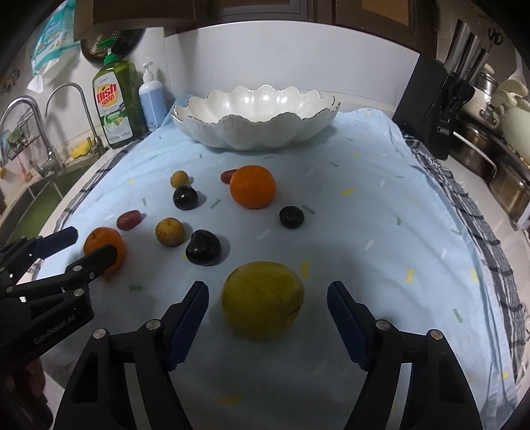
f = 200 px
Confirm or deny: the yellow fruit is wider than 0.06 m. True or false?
False
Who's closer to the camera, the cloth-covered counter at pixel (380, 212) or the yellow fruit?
The yellow fruit
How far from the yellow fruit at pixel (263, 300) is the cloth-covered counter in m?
0.162 m
